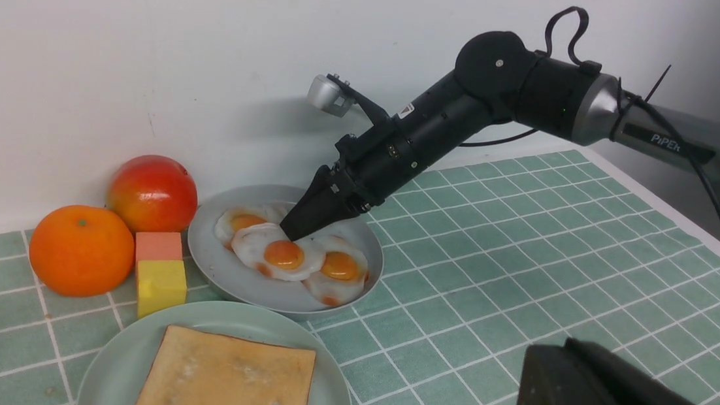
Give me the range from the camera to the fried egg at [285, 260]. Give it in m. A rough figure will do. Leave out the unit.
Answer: 0.55
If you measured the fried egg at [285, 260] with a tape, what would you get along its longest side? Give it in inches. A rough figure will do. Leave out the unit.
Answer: 3
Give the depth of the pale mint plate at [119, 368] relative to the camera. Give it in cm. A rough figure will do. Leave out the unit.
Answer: 44
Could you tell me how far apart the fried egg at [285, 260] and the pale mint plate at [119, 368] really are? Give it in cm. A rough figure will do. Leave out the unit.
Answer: 18
